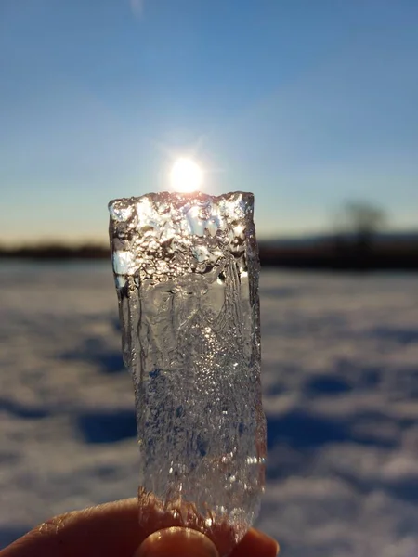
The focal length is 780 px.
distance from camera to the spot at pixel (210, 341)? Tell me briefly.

Close to 6.9 inches.

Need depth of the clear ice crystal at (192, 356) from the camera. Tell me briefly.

6.9 inches from the camera.

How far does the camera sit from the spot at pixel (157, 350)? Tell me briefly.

6.8 inches from the camera.

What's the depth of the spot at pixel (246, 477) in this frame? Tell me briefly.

6.9 inches from the camera.

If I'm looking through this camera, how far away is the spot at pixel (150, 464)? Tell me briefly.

6.7 inches.

